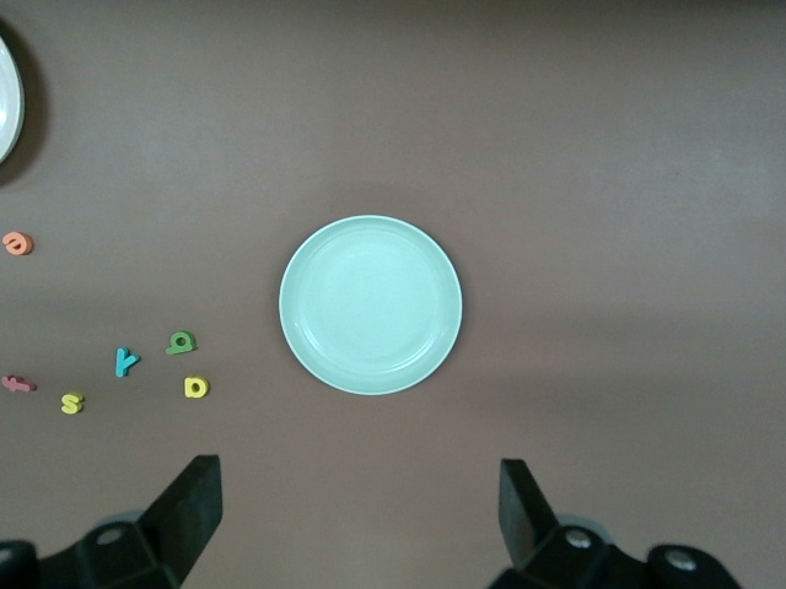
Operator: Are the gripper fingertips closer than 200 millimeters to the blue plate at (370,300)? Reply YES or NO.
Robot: NO
